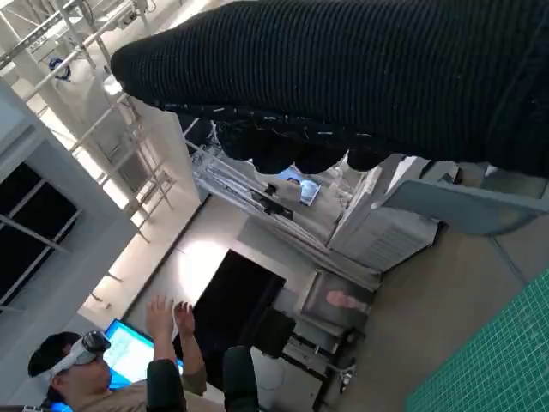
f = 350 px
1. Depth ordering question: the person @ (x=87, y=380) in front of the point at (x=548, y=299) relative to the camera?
no
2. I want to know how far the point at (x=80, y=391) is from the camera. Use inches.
I'd say 37.2 in.
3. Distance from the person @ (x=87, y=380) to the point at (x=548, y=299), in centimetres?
Around 107.8 cm.
